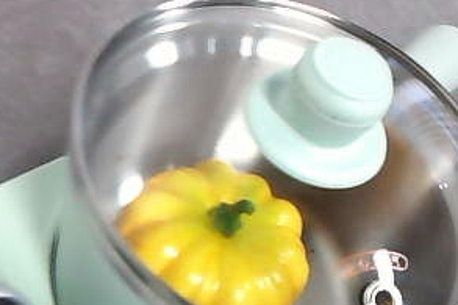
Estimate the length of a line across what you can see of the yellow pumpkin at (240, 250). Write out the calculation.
Physical size: about 7.5 cm
Endpoints: (145, 183), (300, 293)
Size in the image = sqrt((300 - 145)^2 + (293 - 183)^2) = 190 px
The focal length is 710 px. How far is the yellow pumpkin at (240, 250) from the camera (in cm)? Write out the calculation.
Distance from the camera = focal length * physical size / size in the image = 710 * 7.5 / 190 = 28.0 cm
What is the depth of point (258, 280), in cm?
26.3
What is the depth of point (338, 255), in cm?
31.8
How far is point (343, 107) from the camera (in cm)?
21.4
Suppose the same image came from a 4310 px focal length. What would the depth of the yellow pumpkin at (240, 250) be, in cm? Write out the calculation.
Distance from the camera = focal length * physical size / size in the image = 4310 * 7.5 / 190 = 170.1 cm
